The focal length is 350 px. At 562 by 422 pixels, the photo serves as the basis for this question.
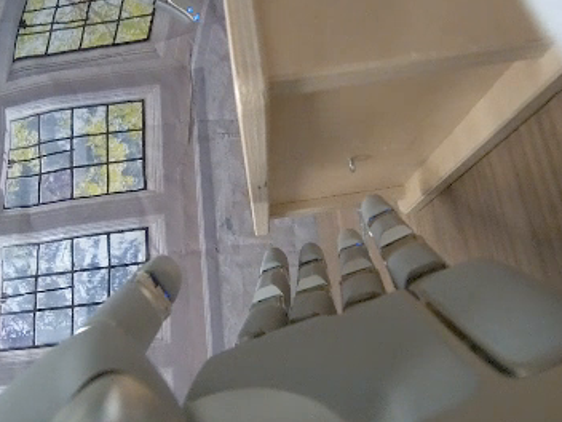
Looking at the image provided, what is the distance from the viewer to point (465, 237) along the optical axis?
19.7cm

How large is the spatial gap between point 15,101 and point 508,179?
2.724ft

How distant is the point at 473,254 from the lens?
191mm

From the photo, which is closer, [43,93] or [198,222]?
[198,222]

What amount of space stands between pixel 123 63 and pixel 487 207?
708mm

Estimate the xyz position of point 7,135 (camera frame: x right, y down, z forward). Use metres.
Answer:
(-0.533, -0.135, 0.660)

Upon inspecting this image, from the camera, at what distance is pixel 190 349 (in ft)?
1.867

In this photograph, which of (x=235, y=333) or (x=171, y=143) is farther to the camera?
(x=171, y=143)

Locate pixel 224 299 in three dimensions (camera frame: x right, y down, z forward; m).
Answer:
(-0.098, 0.140, 0.593)

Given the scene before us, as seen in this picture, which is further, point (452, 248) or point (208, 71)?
point (208, 71)

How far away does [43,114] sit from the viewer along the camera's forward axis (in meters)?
0.665

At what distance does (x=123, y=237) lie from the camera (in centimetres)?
60.5

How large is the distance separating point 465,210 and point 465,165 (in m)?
0.024

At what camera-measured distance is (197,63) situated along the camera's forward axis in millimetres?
689

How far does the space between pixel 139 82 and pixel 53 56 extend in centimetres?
19.4

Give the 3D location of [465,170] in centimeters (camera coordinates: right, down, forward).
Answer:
(9.3, -1.8, 18.8)

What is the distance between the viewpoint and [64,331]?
1.865 feet

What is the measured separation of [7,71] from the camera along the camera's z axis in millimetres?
694

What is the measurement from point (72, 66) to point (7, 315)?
0.449 meters

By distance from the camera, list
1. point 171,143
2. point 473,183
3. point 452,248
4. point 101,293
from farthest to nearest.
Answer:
1. point 171,143
2. point 101,293
3. point 452,248
4. point 473,183

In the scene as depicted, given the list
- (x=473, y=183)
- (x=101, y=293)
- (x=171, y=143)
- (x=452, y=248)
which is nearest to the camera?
(x=473, y=183)

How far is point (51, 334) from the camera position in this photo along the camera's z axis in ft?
1.861

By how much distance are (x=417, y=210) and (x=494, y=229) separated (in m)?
0.069
